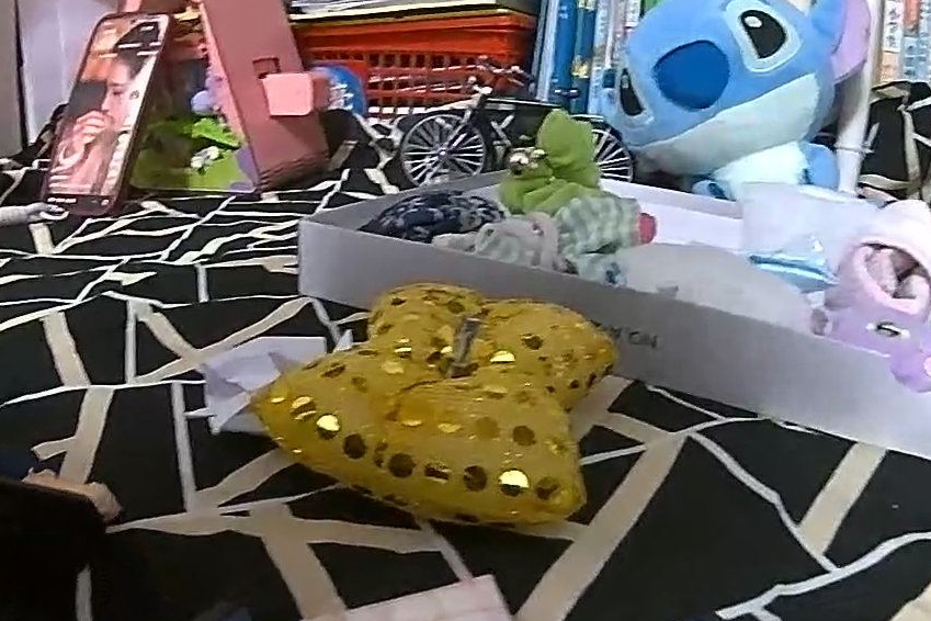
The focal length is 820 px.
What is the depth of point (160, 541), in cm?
19.5
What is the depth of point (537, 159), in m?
0.38
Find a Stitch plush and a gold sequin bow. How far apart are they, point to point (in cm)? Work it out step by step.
Stitch plush: at (722, 89), depth: about 43.6 cm
Gold sequin bow: at (441, 416), depth: about 19.6 cm
Gap in the image plane: about 24.6 cm
Depth gap = 43.6 - 19.6 = 24.0 cm
Straight-line distance = sqrt(gap in the image plane^2 + depth gap^2) = sqrt(24.6^2 + 24.0^2) = 34.4 cm
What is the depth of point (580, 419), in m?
0.27
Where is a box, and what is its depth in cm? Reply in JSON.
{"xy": [795, 376], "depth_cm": 25.9}
